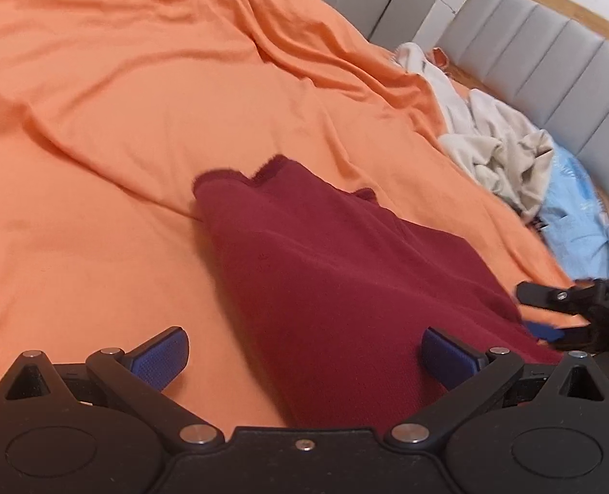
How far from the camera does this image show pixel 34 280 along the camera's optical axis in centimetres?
16.0

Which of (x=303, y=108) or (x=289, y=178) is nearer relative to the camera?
(x=289, y=178)

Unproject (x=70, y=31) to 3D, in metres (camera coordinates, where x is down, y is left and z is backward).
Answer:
(-0.332, 0.363, -0.397)

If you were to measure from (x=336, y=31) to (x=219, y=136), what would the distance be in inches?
20.06

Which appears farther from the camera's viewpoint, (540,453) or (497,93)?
(497,93)

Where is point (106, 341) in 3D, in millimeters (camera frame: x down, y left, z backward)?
(48, 100, -159)

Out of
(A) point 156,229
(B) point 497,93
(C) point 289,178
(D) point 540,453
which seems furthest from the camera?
(B) point 497,93

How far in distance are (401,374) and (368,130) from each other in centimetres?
42.2

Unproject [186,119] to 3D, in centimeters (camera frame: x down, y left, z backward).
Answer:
(-13.3, 12.3, -34.8)

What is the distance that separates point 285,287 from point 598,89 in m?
1.226

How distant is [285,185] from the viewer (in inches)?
10.07

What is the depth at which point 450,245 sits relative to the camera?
0.313 metres

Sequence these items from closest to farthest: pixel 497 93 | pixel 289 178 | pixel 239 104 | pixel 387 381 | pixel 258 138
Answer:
pixel 387 381
pixel 289 178
pixel 258 138
pixel 239 104
pixel 497 93

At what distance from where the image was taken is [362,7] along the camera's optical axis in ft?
5.129

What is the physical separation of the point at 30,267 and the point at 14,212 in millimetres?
52

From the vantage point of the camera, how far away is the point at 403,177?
1.395ft

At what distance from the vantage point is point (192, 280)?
212mm

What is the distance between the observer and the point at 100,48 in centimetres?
38.4

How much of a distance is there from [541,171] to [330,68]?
479mm

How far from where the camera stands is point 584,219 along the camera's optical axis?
0.557m

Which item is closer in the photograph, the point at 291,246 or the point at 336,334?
the point at 336,334

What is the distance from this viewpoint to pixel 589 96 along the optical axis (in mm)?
804

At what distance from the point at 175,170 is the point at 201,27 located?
47.0cm
